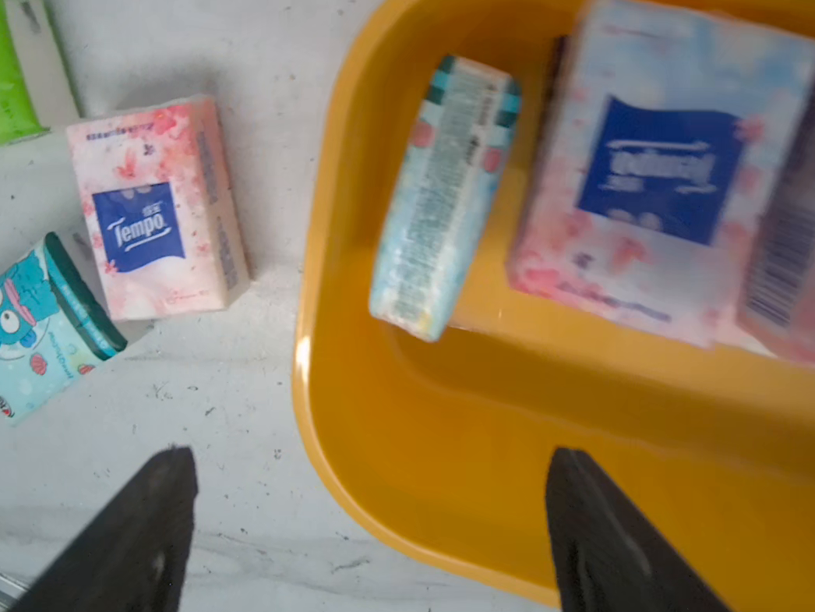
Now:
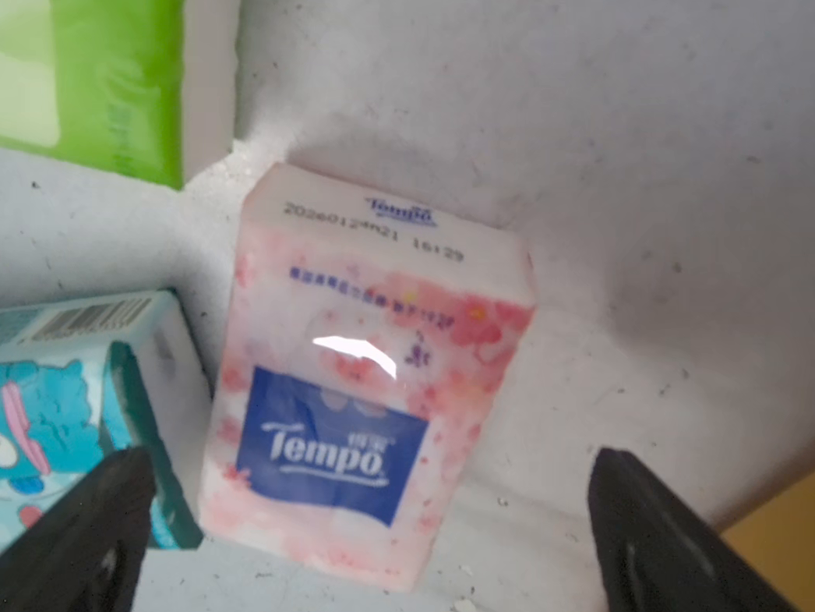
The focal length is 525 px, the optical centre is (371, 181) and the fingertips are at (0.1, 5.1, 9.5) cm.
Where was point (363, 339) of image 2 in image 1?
[124, 153]
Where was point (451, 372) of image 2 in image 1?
[165, 150]
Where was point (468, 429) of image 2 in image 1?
[190, 179]
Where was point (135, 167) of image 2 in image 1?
[19, 126]
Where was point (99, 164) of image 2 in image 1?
[9, 138]
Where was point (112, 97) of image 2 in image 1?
out of view
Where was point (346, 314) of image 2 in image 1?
[113, 145]
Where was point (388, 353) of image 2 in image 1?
[136, 154]
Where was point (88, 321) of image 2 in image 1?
[38, 238]
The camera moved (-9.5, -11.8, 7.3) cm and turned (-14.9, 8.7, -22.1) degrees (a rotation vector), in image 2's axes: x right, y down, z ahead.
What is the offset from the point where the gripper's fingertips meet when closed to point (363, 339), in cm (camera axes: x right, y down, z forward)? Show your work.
Same point in image 1: (124, 153)
Lens distortion: small
Corrected for the turn = (124, 153) rotated by (14.9, -8.7, 22.1) degrees = (59, -122)
Disparity in y = -122 - 339 = -461 px
Pixels from centre = -122 - 181 = -303 px
Depth = (focal length * move down - pixels from centre * move ahead) / disparity = (525 * (-11.8) - (-303) * 7.3) / (-461) = (-6195 - (-2211.9)) / (-461) = -3983.1 / (-461) = 8.6 cm
Right of the camera ~ -0.1 cm
Down from the camera ~ 2.4 cm
From the fingertips = (right, down, depth) - fingertips = (-0.1, 2.4, 8.6) - (0.1, 5.1, 9.5) = (-0.2, -2.7, -0.9) cm
Would the fingertips close on that exact spot? no
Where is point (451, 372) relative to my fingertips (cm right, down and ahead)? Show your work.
Same point in image 1: (165, 150)
Lens distortion: small
Corrected for the turn = (165, 150) rotated by (14.9, -8.7, 22.1) degrees = (108, -103)
Disparity in y = -103 - 372 = -475 px
Pixels from centre = -103 - 181 = -284 px
Depth = (focal length * move down - pixels from centre * move ahead) / disparity = (525 * (-11.8) - (-284) * 7.3) / (-475) = (-6195 - (-2073.2)) / (-475) = -4121.8 / (-475) = 8.7 cm
Right of the camera ~ 1.3 cm
Down from the camera ~ 3.0 cm
From the fingertips = (right, down, depth) - fingertips = (1.3, 3.0, 8.7) - (0.1, 5.1, 9.5) = (1.2, -2.1, -0.8) cm
Would the fingertips close on that exact spot? no
